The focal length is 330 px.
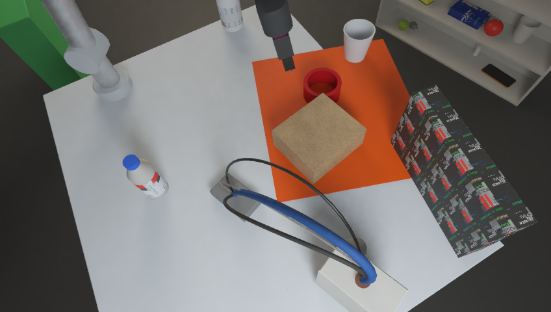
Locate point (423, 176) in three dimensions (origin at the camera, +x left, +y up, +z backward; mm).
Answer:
(-309, -43, -685)

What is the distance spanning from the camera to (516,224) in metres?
0.499

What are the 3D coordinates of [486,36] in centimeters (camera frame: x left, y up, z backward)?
(-101.0, 57.0, -157.3)

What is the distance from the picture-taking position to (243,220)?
0.715m

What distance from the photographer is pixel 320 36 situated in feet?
6.440

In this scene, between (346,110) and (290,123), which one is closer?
(290,123)

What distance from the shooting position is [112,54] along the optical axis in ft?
6.590

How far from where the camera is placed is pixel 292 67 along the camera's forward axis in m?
0.715

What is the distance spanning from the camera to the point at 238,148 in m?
0.814

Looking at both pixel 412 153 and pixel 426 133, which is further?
pixel 412 153

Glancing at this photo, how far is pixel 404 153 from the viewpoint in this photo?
73.7cm

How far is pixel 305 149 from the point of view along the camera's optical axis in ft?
2.366

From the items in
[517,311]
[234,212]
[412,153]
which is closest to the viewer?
[234,212]

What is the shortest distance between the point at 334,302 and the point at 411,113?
39.9cm

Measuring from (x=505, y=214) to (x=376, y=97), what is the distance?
1.431ft

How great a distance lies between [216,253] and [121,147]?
1.246 ft

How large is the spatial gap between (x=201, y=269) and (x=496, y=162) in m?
1.428

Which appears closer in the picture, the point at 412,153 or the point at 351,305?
the point at 351,305

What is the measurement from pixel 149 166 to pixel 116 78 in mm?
350

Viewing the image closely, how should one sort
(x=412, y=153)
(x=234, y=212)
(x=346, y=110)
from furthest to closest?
(x=346, y=110) > (x=412, y=153) > (x=234, y=212)

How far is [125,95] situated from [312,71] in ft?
1.703

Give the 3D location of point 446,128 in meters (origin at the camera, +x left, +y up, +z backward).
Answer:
(-0.305, 0.049, -0.587)

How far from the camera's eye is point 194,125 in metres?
0.857
